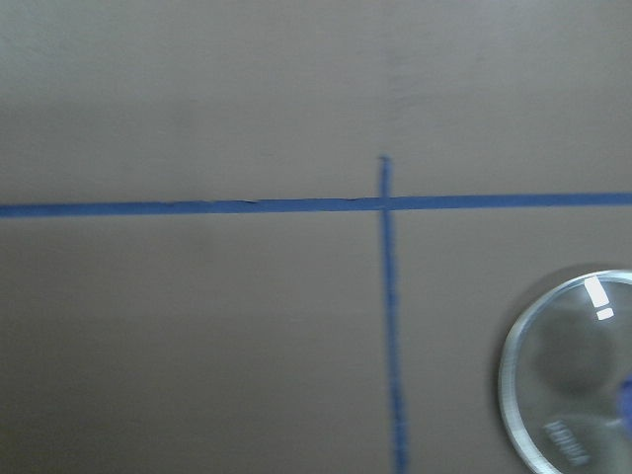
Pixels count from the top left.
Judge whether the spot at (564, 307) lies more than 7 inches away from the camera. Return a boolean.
true
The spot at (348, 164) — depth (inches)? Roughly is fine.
Somewhere near 14 inches.
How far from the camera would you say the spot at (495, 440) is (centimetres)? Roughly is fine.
About 34 centimetres.
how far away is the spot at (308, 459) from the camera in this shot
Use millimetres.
About 342 millimetres from the camera.
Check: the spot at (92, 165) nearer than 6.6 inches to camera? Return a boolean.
false
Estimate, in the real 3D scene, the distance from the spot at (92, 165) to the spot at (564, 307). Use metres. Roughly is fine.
Just about 0.37 metres.
